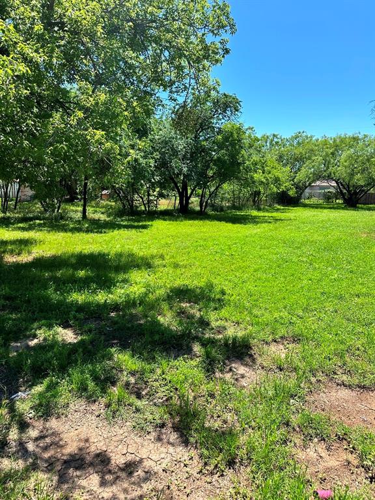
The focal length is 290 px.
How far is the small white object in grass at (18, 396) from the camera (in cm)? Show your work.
Opposite edges: (10, 397), (29, 394)
Physical size: about 14.7 cm
Size in pixels = sqrt((29 - 10)^2 + (397 - 394)^2) = 19 px
Depth = focal length * physical size / size in pixels = 290 * 14.7 / 19 = 224.4 cm
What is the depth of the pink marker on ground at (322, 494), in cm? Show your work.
Opposite edges: (315, 493), (333, 493)
Physical size: about 9.7 cm
Size in pixels = 333 - 315 = 18 px
Depth = focal length * physical size / size in pixels = 290 * 9.7 / 18 = 156.3 cm
